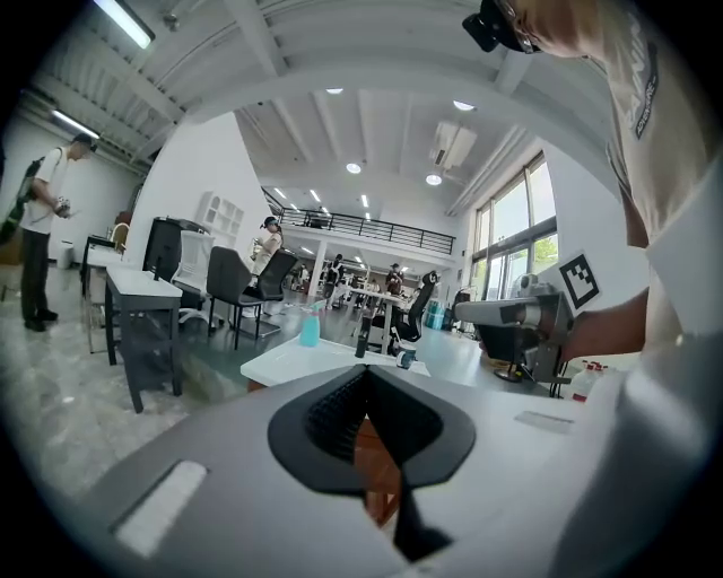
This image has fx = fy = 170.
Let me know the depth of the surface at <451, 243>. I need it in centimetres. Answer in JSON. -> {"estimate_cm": 619.6}
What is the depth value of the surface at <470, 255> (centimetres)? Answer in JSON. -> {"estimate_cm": 501.9}
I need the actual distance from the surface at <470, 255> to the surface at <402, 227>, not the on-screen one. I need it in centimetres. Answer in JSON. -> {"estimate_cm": 272.8}
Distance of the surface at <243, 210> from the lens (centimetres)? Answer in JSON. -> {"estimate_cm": 325.4}
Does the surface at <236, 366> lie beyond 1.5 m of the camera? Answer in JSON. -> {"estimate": false}
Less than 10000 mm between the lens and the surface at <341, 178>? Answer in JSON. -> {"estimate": true}
